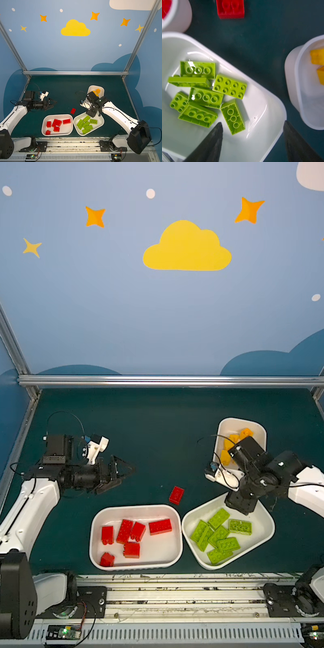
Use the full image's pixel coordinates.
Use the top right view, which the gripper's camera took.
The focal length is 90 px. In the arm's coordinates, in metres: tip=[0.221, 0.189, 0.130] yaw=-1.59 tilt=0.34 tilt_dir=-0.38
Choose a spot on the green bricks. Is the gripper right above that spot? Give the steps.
Green bricks: pixel (229, 86)
Spot straight below the gripper: (244, 93)
Error right in the picture ≈ -0.029 m
Error up in the picture ≈ 0.014 m
Picture right, in the arm's axes = (cos(yaw), sin(yaw)) = (cos(-1.59), sin(-1.59)) = (-0.019, -1.000)
Picture up, in the arm's axes = (-sin(yaw), cos(yaw)) = (1.000, -0.019)
Move = error right * picture right + error up * picture up = -0.029 * (-0.019, -1.000) + 0.014 * (1.000, -0.019) = (0.015, 0.029) m
New position = tip + move = (0.221, 0.189) + (0.015, 0.029) = (0.236, 0.218) m
Distance to move = sqrt(0.015^2 + 0.029^2) = 0.033 m
Lined up (within 0.02 m)? 0.033 >= 0.02, so no
